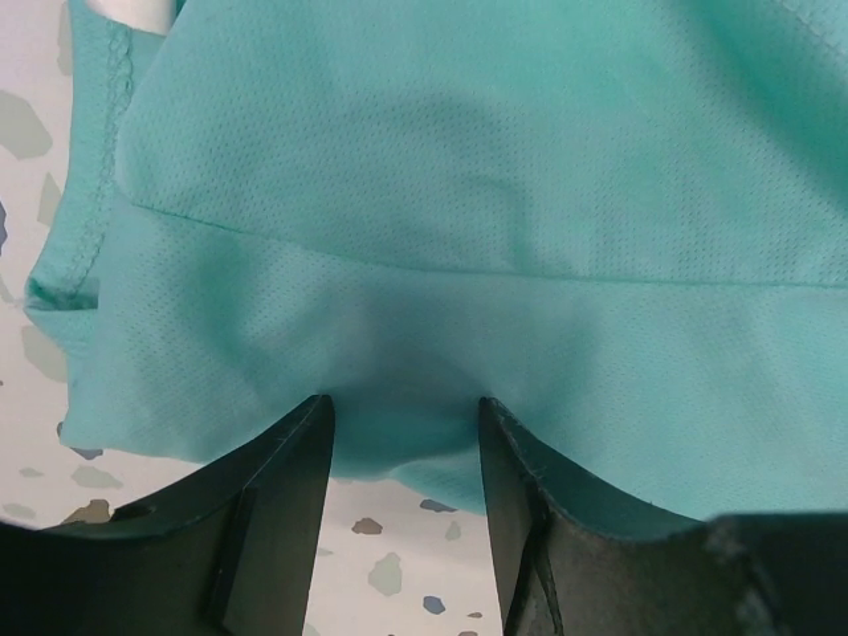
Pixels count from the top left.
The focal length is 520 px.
Measure how far the teal cloth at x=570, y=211 is from the gripper's fingertips. Give it in cm. A rough figure will do.
Answer:
7 cm
